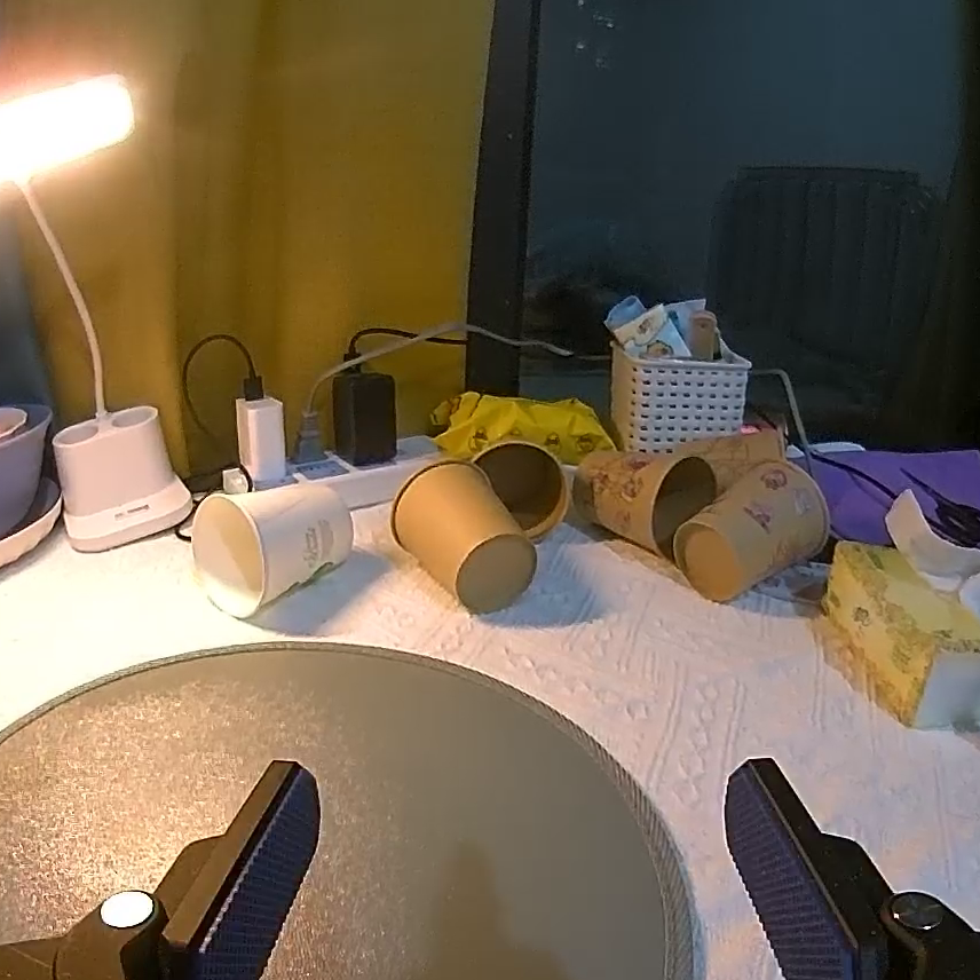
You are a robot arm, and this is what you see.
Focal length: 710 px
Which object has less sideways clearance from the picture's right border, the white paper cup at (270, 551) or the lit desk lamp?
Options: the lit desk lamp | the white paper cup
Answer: the white paper cup
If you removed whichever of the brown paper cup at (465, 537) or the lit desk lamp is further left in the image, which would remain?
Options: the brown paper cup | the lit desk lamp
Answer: the brown paper cup
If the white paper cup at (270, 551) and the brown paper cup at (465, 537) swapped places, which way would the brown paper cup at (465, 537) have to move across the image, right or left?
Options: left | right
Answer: left
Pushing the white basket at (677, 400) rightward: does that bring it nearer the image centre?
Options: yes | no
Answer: no
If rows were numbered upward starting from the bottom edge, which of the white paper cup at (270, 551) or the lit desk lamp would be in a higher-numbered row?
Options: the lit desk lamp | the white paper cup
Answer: the lit desk lamp
